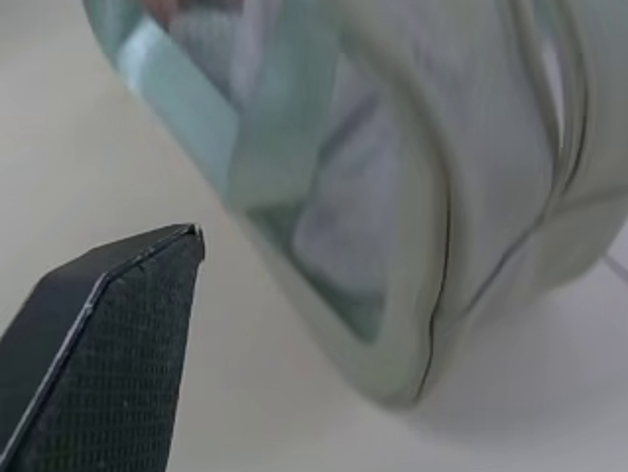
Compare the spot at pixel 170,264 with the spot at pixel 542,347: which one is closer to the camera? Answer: The spot at pixel 170,264.
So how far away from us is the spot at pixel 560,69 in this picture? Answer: Estimated at 18.2cm.
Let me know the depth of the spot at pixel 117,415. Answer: Around 7.7cm.
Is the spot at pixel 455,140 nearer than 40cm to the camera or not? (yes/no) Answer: yes
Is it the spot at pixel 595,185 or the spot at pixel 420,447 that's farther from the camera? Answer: the spot at pixel 420,447
